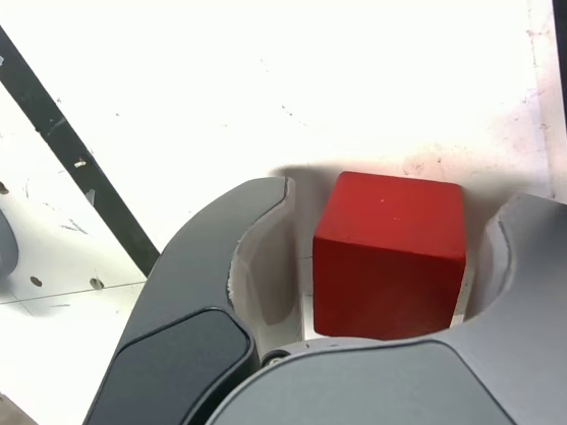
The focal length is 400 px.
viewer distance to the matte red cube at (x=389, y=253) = 10.4 centimetres
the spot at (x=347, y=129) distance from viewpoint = 13.0 centimetres
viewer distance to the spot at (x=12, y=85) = 16.5 centimetres
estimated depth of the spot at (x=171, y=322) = 7.4 centimetres
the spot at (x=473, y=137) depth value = 11.9 centimetres
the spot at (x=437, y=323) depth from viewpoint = 10.9 centimetres
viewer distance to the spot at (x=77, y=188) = 18.7 centimetres
